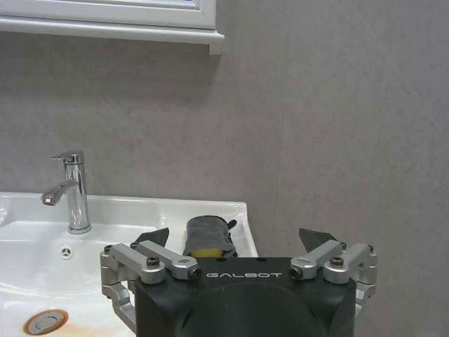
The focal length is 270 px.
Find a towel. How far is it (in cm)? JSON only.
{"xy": [207, 237], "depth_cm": 55.0}
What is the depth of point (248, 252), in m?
0.529
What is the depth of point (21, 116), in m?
0.673
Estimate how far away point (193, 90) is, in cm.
67.8
